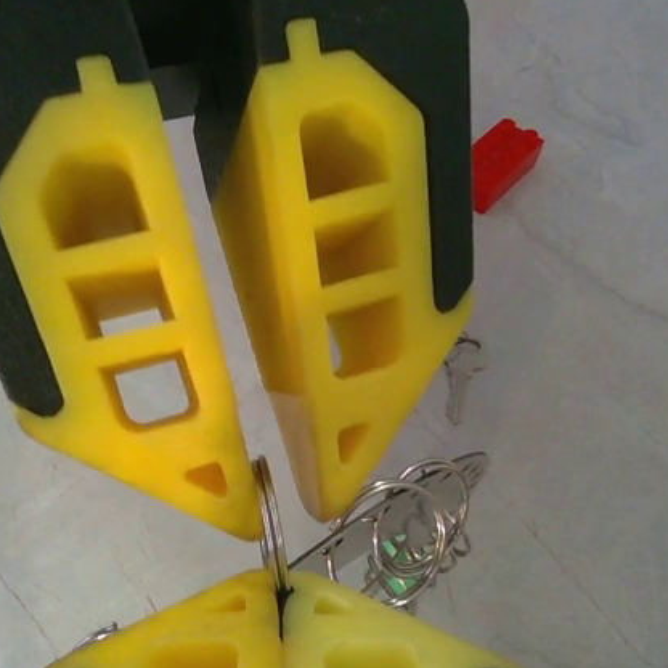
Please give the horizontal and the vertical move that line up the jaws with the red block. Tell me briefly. 0.140 meters right and 0.020 meters up in the gripper's frame.
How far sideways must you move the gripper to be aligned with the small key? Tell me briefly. About 0.090 meters right.
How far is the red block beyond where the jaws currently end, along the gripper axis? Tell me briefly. Approx. 0.328 meters.
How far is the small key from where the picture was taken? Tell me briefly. Roughly 0.312 meters.
